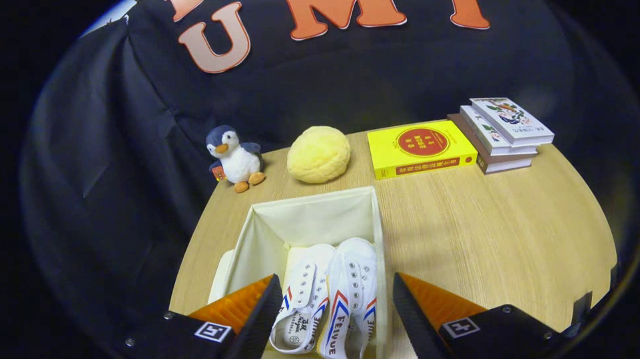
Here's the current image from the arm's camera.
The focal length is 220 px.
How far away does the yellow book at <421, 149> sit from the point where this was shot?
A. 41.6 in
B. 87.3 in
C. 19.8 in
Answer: C.
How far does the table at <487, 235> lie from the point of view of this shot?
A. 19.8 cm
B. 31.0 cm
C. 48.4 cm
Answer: B.
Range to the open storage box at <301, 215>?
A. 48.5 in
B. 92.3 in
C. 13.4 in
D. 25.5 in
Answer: C.
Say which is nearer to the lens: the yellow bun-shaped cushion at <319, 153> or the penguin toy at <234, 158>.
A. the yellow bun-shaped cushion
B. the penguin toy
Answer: A.
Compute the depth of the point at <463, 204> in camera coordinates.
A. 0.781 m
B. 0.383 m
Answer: B.
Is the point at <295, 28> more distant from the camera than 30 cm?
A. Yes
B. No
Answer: A.
